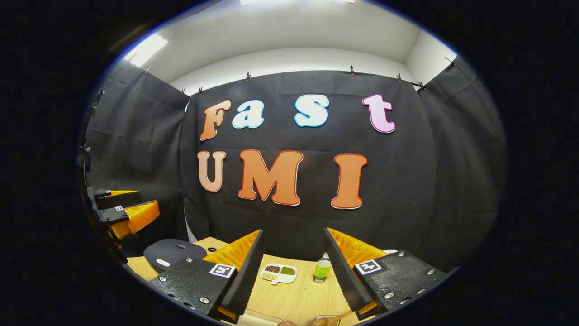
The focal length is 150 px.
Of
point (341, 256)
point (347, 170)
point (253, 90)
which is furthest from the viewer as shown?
point (253, 90)

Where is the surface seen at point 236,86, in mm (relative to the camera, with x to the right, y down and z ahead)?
(-386, -645, 852)

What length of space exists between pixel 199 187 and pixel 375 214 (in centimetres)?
116.8

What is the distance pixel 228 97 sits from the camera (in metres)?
0.856

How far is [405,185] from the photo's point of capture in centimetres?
60.2

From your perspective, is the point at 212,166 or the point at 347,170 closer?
the point at 347,170

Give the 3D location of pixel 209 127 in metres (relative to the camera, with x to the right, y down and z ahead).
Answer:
(-0.570, -0.307, 0.892)

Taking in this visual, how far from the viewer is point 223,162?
81.8 centimetres

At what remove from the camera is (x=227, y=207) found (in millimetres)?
805

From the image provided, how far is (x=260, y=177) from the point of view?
756 millimetres

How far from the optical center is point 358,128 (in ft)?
2.251

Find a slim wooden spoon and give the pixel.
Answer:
(328, 320)

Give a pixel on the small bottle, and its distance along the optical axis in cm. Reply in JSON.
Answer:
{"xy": [322, 270], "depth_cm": 41.1}

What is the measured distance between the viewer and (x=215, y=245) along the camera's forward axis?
2.389 ft

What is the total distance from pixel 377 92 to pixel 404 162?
505 millimetres

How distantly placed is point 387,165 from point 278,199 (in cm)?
61.2

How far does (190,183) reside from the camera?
3.086 feet

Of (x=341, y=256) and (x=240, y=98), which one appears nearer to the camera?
(x=341, y=256)

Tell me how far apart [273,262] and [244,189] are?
0.496 meters
